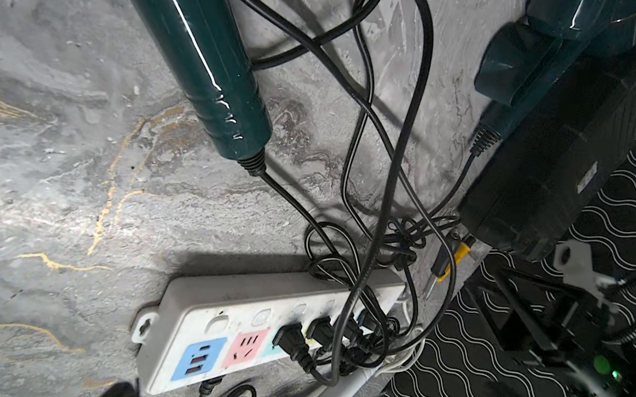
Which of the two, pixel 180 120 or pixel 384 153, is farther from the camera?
pixel 384 153

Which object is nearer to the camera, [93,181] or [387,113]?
[93,181]

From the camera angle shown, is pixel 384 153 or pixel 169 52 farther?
pixel 384 153

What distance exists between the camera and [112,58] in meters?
0.154

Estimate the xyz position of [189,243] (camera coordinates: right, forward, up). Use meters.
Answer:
(-0.085, 0.234, -0.028)

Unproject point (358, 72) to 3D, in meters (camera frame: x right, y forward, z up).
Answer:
(0.027, 0.247, 0.081)

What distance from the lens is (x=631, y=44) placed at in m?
0.391

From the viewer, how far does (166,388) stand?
0.252m

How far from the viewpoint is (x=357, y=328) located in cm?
37.9

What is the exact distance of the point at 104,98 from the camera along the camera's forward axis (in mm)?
160

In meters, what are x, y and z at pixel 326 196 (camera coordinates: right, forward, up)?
(0.007, 0.297, 0.002)

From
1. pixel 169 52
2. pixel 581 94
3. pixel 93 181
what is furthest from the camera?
pixel 581 94

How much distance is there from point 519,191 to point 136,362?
1.446ft

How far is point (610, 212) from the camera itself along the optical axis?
69.9cm

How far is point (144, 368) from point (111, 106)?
174mm

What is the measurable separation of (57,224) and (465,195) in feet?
1.486

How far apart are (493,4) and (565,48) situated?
9.6cm

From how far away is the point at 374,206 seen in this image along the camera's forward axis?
1.162 feet

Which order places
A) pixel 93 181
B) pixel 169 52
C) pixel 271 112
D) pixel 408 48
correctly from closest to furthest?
1. pixel 169 52
2. pixel 93 181
3. pixel 271 112
4. pixel 408 48

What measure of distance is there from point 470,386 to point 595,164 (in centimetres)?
48.6

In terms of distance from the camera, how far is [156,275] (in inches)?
9.10

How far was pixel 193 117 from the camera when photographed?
19.0 centimetres

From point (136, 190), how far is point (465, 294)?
76.5 centimetres
